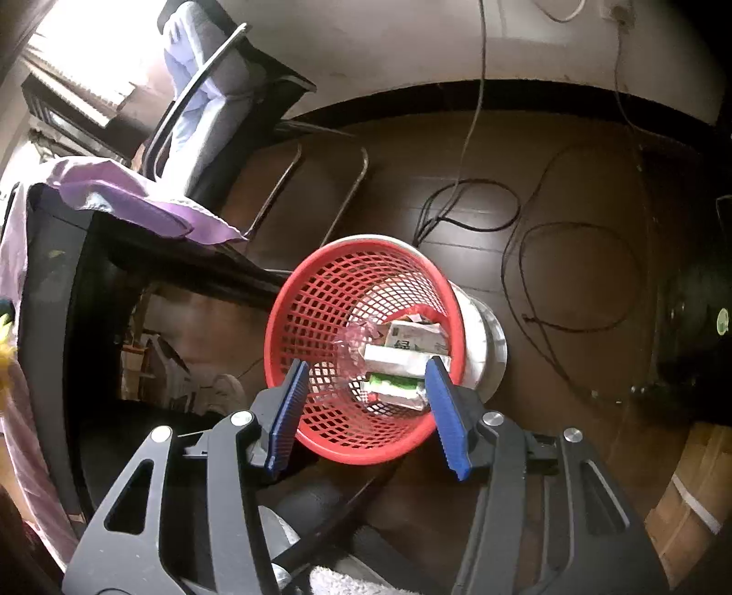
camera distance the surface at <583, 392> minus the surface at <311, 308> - 4.4 inches
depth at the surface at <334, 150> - 38.7 inches
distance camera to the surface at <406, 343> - 10.7 inches
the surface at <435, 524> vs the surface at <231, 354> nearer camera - the surface at <435, 524>
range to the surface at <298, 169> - 42.5 inches
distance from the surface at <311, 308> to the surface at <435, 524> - 24.3 inches
